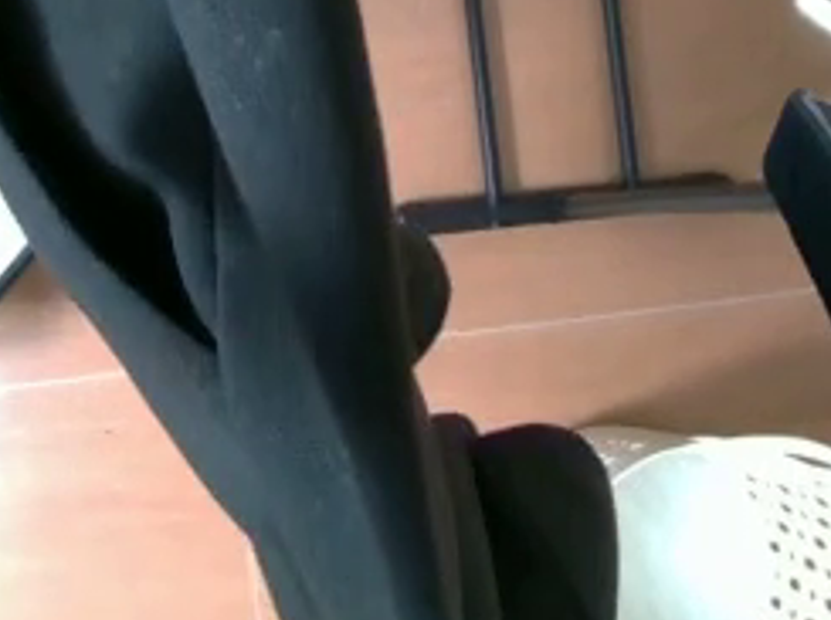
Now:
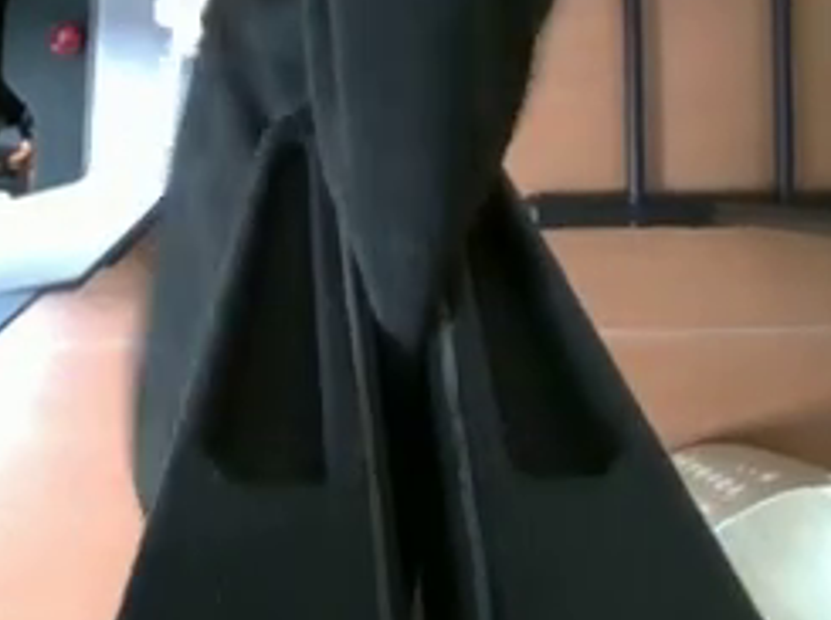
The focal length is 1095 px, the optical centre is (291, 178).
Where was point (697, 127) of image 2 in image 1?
[545, 127]
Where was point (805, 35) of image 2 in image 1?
[635, 33]
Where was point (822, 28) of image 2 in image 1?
[650, 26]
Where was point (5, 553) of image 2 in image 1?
out of view
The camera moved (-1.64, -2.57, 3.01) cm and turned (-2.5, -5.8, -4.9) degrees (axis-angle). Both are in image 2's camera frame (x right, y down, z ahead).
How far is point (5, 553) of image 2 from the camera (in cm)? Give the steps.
Match in image 1: out of view, so can't triangulate
Depth ≈ 125.6 cm
